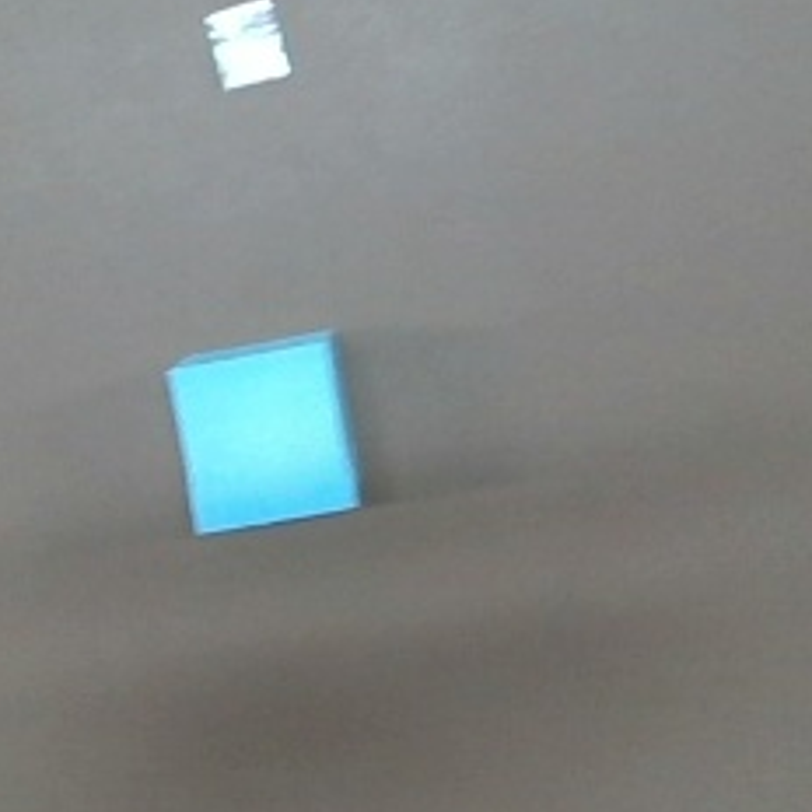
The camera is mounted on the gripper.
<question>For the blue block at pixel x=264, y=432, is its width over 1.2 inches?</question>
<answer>yep</answer>
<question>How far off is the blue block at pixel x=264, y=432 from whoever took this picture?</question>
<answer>50.0 centimeters</answer>
